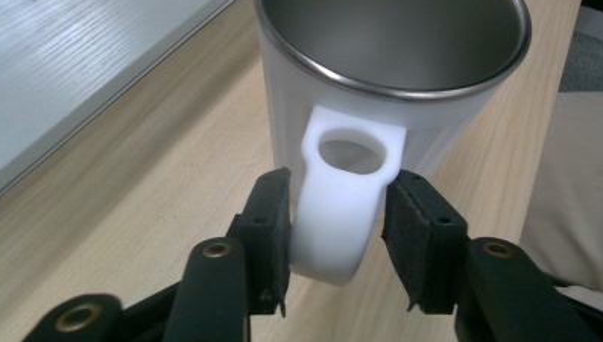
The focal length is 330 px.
- Which has the lower depth value, the handle located at (x=342, y=213) or the spot at (x=172, y=25)?
- The handle located at (x=342, y=213)
- So how far is the spot at (x=495, y=254) from the handle located at (x=342, y=213)? Give it in centimeters.
- Around 3.5 centimetres
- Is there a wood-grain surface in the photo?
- Yes, there is.
- Can you tell how far the spot at (x=217, y=154) is from the camera? Give it in centimeters.
- Around 19.2 centimetres
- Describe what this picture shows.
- A black two-fingered gripper is positioned around a white part attached to a metal-rimmed cup-like container, above a light wood-grain surface.
- Can you estimate how far the spot at (x=3, y=303) is from the spot at (x=87, y=237)? Give it in centimeters.
- Around 4.0 centimetres
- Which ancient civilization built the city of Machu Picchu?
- The Inca built Machu Picchu.
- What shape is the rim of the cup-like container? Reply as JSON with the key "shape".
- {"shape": "round"}
